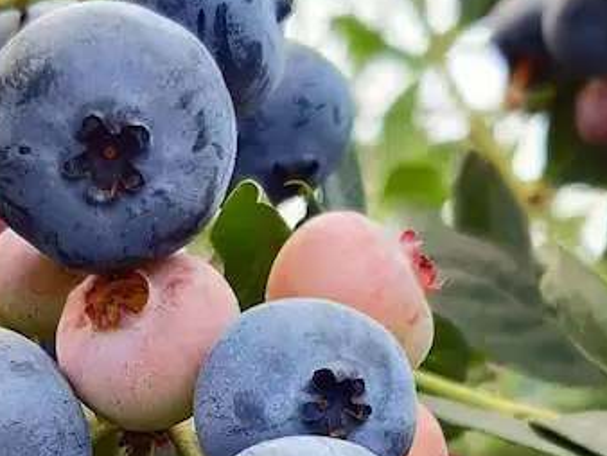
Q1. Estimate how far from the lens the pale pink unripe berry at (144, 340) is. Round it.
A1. approximately 13 centimeters

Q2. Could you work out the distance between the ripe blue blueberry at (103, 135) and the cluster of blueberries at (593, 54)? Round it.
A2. approximately 14 centimeters

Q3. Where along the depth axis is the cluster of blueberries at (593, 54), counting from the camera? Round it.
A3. approximately 24 centimeters

